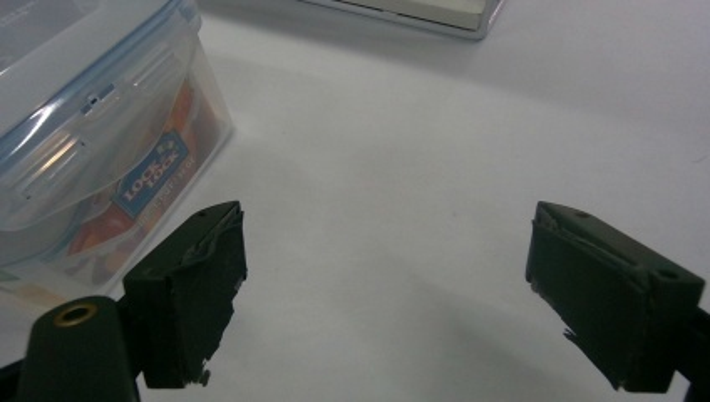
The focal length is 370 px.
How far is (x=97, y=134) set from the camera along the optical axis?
0.386 ft

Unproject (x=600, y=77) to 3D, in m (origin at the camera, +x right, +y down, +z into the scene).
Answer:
(0.134, -0.067, 0.197)

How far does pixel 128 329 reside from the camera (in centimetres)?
6.4

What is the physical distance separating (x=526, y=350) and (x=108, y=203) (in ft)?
0.528

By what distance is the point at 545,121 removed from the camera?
182 millimetres

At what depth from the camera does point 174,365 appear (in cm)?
6.6

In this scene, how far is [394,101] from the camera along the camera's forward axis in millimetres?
195

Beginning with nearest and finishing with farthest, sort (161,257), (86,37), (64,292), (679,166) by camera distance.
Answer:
(161,257), (86,37), (64,292), (679,166)

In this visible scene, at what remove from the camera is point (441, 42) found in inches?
8.69

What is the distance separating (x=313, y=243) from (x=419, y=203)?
0.049m

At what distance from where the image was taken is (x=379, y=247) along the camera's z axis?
5.92 inches

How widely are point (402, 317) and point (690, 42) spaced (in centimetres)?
23.2

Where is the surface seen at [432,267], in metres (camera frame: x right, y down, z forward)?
(0.031, 0.026, 0.145)

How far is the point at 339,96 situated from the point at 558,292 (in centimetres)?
15.1

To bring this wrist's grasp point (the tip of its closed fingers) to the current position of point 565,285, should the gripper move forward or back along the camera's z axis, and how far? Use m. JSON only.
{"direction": "back", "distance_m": 0.031}

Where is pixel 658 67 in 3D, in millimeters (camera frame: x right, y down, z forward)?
(168, -73, 199)

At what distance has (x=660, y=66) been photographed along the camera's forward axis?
0.199 m

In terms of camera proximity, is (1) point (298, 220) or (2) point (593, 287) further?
(1) point (298, 220)

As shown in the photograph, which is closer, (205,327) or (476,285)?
(205,327)

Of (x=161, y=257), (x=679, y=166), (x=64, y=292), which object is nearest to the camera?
(x=161, y=257)

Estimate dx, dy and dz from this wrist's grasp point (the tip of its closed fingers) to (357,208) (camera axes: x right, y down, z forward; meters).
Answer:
(-0.007, -0.003, 0.048)

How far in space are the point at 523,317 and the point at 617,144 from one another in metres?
0.102

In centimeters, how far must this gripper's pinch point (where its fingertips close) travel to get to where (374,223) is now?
4.4

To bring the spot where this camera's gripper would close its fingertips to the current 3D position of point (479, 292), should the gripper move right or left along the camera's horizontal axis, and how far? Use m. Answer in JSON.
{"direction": "right", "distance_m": 0.039}

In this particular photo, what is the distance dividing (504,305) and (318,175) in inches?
3.78

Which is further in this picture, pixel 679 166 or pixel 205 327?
pixel 679 166

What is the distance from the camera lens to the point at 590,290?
0.074m
